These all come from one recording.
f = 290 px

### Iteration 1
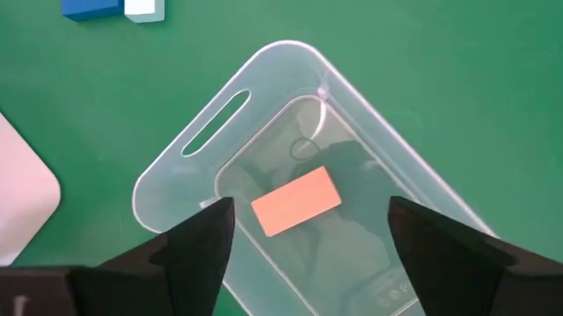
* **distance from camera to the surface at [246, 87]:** 163 mm

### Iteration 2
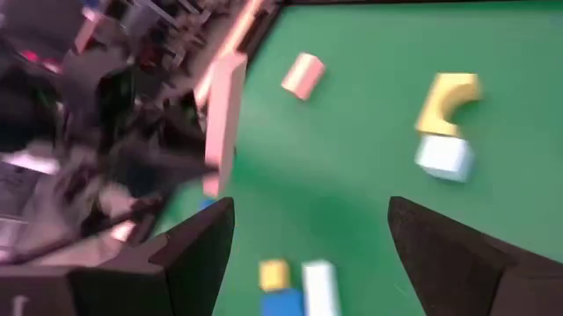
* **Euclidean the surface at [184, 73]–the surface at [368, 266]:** 3309 mm
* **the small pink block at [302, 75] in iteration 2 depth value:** 416 mm
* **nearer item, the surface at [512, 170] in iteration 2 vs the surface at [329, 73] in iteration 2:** The surface at [512, 170] in iteration 2
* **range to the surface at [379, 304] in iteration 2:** 257 mm
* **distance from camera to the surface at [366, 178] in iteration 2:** 314 mm
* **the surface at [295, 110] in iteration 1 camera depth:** 222 mm
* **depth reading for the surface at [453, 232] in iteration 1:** 73 mm
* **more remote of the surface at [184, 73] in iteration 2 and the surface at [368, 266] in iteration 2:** The surface at [184, 73] in iteration 2
